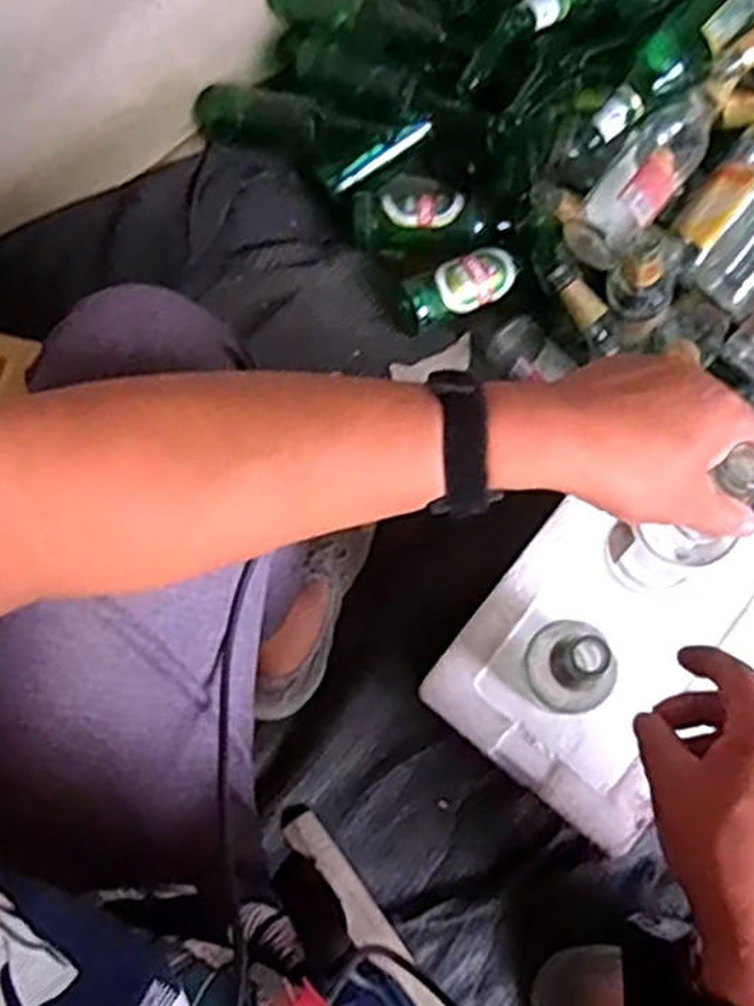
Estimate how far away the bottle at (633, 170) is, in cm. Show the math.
Opposite edges: (706, 93), (583, 262)
True size ~ 20.9 cm
Size in pixels = sqrt((706 - 583)**2 + (262 - 93)**2) = 209 px
Focal length ~ 840 px
Distance from the camera = focal length * true size / size in pixels = 840 * 20.9 / 209 = 84.0 cm
